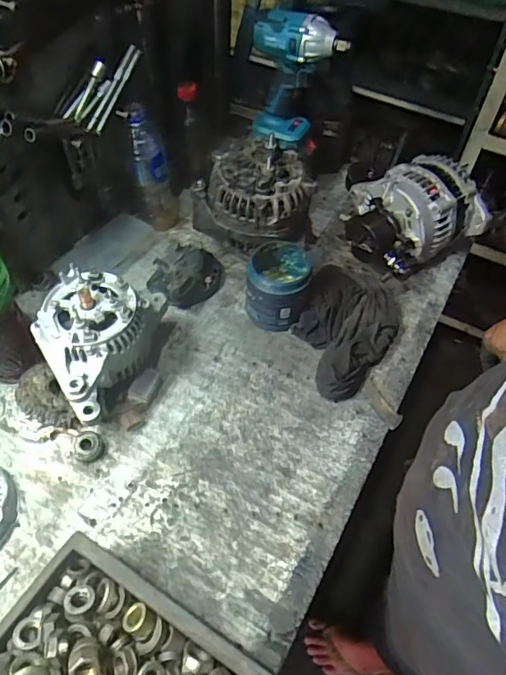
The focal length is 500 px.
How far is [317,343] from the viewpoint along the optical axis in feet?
2.387

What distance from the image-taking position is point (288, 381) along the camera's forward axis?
69.8 cm

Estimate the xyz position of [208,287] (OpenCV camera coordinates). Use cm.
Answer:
(-7.0, -7.9, 78.0)

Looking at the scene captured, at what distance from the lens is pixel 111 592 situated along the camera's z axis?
0.467 m

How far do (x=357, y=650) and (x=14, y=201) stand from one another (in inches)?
48.71

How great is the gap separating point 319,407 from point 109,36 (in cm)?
59.6

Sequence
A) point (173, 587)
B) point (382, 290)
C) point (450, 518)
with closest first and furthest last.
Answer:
point (450, 518), point (173, 587), point (382, 290)

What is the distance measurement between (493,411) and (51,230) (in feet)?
2.296

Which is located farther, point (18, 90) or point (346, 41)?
point (346, 41)

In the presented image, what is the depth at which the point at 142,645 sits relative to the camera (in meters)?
0.447

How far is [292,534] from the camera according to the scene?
1.893ft

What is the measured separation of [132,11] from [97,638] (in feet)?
2.492

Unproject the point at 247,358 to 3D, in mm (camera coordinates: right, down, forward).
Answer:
(-8, 30, 720)

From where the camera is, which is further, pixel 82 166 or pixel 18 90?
pixel 82 166

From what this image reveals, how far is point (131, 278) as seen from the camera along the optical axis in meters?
0.817

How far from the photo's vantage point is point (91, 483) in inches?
23.89

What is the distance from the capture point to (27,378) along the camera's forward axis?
0.635 metres

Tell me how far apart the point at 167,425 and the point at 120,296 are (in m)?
0.177

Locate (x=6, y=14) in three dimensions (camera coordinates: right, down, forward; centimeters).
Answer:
(-25.2, -33.0, 50.9)

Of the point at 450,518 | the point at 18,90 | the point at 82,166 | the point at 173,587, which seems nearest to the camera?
the point at 450,518

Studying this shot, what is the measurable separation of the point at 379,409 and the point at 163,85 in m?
0.694

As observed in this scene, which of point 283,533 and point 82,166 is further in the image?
point 82,166

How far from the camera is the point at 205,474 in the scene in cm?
61.7
